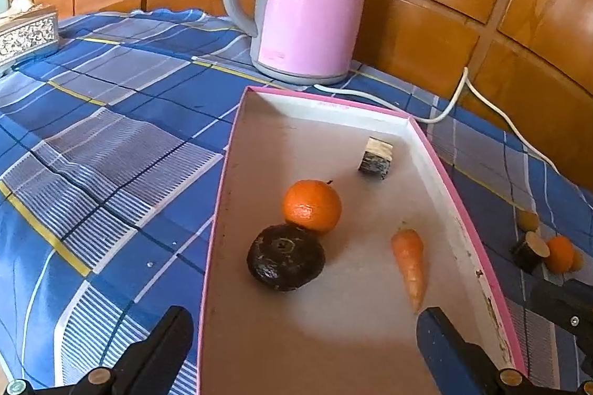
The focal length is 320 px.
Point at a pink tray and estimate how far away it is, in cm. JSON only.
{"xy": [325, 354], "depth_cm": 16.8}
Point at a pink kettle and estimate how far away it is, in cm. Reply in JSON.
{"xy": [302, 30], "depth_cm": 34.7}
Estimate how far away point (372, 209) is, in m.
0.256
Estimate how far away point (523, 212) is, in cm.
30.5
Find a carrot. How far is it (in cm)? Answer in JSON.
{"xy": [406, 246], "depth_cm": 21.4}
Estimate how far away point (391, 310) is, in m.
0.196
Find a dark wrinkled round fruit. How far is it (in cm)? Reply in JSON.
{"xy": [287, 255], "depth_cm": 18.1}
